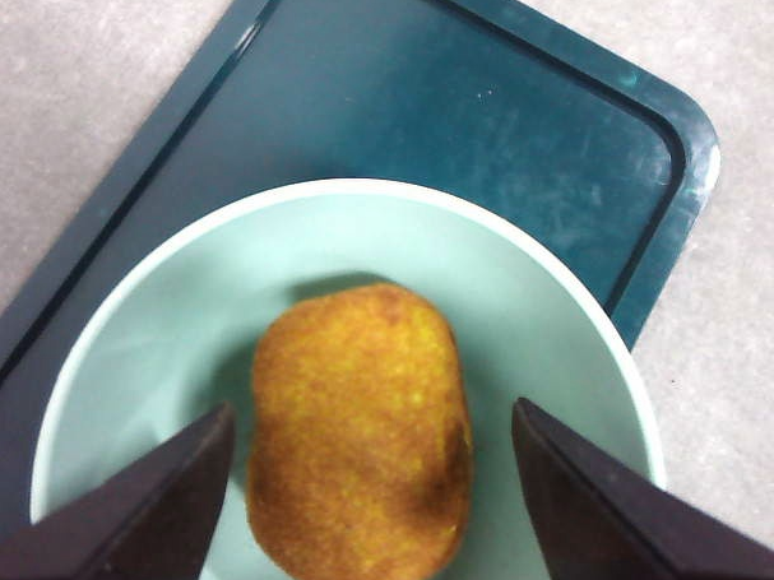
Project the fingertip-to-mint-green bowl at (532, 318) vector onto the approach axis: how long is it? 1.7 centimeters.
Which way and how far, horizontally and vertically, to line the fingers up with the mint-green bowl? 3.5 centimeters right; 1.6 centimeters up.
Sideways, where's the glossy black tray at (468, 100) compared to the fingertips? 3.0 centimeters right.
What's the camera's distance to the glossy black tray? 19.3 centimeters.
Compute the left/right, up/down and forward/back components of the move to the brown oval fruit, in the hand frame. 0.4 centimeters left; 0.5 centimeters down; 0.0 centimeters back.
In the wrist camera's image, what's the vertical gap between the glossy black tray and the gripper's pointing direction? 5.9 centimeters up.
